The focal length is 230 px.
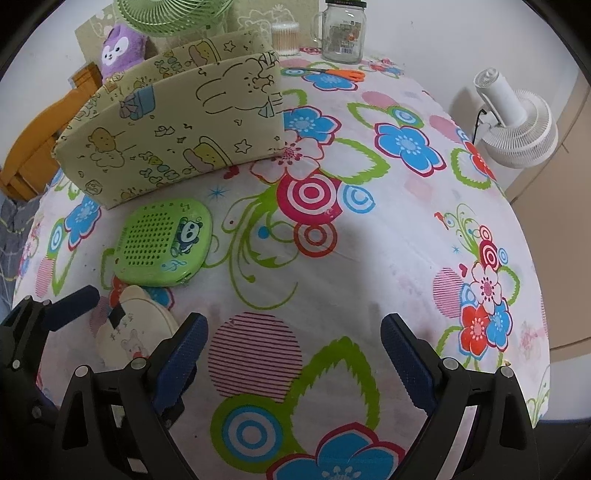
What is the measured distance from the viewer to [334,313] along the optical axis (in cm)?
13.3

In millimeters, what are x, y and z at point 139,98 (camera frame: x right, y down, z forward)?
(-99, -99, 95)

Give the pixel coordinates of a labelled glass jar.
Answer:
(341, 33)

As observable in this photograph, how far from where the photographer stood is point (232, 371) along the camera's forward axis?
0.392 feet

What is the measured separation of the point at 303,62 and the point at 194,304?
1.378 ft

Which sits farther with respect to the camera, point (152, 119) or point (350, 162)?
point (350, 162)

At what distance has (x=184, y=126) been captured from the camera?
13.0cm

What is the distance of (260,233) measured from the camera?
157mm

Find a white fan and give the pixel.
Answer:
[517, 122]

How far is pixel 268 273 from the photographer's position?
0.145m

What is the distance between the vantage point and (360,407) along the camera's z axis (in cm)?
10.8

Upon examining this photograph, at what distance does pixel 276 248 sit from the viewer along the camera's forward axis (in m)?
0.152

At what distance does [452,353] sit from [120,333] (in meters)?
0.230

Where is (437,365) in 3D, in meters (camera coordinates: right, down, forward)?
(0.053, 0.041, 0.064)

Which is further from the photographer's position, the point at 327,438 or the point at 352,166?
the point at 352,166

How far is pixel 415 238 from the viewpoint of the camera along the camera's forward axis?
151 mm

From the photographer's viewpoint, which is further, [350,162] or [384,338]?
[350,162]

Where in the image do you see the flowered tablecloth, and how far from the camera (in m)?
(369, 258), 0.146 m

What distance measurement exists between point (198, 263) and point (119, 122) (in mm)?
118

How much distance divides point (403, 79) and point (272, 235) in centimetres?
38.7
